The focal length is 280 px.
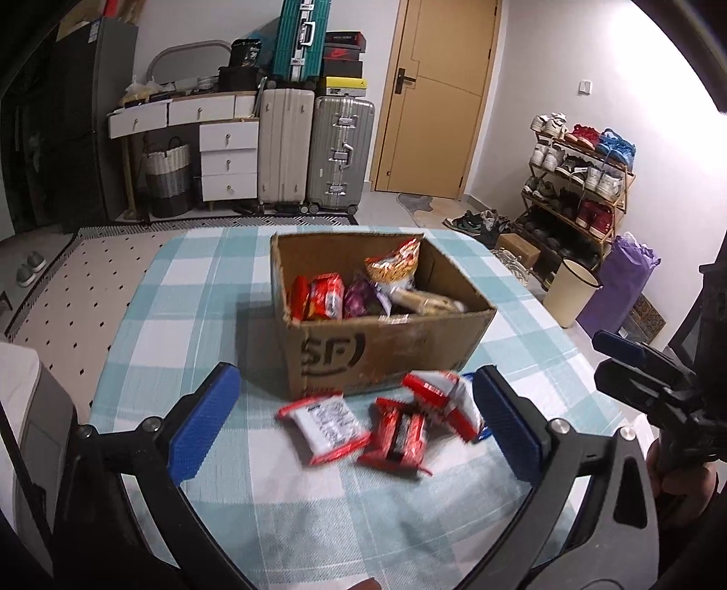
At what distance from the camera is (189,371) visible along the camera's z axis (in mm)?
319

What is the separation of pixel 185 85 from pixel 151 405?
236.1 centimetres

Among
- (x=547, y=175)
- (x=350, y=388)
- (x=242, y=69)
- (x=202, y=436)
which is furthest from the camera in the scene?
(x=547, y=175)

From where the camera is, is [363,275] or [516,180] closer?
[363,275]

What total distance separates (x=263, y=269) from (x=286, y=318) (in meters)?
0.31

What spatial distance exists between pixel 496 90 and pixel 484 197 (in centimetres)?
139.3

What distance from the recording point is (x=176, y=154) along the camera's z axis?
1521mm

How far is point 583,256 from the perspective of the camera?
1.64 m

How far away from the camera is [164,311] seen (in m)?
0.39

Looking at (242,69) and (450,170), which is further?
(450,170)

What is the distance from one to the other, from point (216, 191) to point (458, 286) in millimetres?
1987

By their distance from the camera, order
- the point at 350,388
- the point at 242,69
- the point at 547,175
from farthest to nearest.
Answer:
1. the point at 547,175
2. the point at 242,69
3. the point at 350,388

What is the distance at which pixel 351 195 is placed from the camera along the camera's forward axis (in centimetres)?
213.5

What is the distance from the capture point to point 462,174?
120.15 inches

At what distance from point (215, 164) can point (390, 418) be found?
2026 mm

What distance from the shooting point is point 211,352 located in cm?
35.4

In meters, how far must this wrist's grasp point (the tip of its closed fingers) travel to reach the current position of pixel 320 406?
0.19

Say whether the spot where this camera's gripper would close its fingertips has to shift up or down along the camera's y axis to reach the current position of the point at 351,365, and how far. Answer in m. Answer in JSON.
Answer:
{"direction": "down", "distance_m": 0.043}

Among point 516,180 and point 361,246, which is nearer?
point 361,246

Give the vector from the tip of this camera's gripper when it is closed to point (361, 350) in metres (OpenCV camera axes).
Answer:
(0.004, 0.025, 0.151)

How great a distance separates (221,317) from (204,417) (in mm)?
370

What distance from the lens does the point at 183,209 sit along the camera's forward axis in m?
1.82

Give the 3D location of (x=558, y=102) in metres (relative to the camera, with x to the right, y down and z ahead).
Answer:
(1.867, -1.764, 1.632)

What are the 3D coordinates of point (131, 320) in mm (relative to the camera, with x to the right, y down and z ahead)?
(-379, 47, 357)

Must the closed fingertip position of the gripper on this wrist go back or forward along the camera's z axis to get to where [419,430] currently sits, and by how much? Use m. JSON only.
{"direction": "forward", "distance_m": 0.151}

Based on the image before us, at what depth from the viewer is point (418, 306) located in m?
0.35

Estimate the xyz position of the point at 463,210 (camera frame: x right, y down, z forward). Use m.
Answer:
(1.220, -0.937, 2.981)
